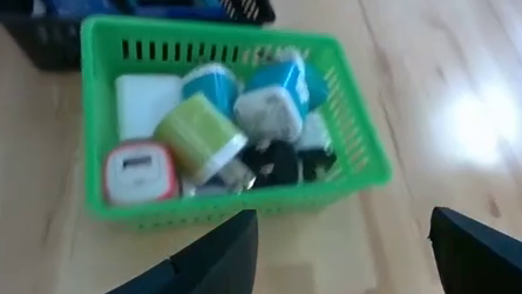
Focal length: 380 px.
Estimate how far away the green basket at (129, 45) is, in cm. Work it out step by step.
Real size ≈ 15.0 cm
Edges: (83, 124), (367, 115)
Apparent size = √((367 - 83)² + (124 - 115)²) = 284 px
Distance from the camera = focal length × real size / apparent size = 380 × 15.0 / 284 = 20.1 cm
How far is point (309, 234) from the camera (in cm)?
24.5
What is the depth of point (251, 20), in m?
0.24
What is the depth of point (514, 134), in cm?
37.9
